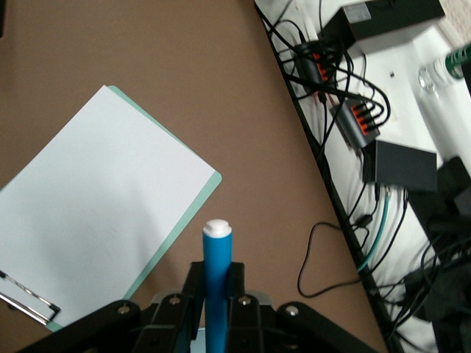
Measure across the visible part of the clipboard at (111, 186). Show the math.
Physical size ≈ 28.3 cm
Edges: (27, 288), (163, 126)
Apparent size = √((163 - 27)² + (288 - 126)²) = 212 px
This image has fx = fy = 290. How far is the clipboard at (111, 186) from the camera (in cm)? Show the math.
Depth = focal length × physical size / apparent size = 290 × 28.3 / 212 = 38.7 cm
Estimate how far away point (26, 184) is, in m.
0.38
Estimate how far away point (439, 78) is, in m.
0.60
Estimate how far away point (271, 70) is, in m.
0.51
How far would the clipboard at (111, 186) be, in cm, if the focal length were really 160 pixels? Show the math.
Depth = focal length × physical size / apparent size = 160 × 28.3 / 212 = 21.4 cm
